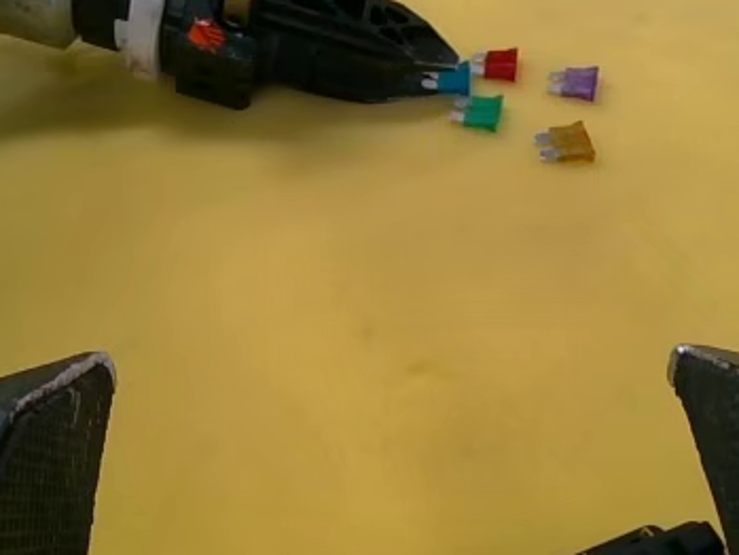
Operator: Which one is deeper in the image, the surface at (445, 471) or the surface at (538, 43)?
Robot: surface at (538, 43)
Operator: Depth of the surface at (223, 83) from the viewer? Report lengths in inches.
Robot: 12.8
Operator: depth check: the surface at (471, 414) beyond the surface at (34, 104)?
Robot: no
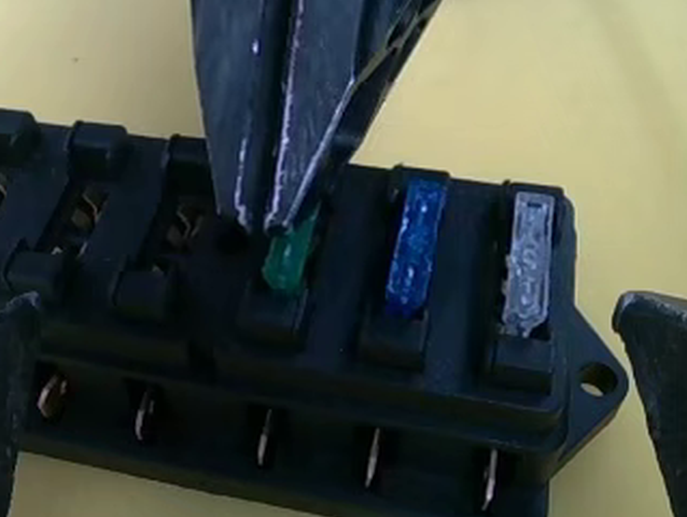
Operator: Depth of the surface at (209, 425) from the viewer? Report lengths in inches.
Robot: 4.9
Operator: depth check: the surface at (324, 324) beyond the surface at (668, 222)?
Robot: no
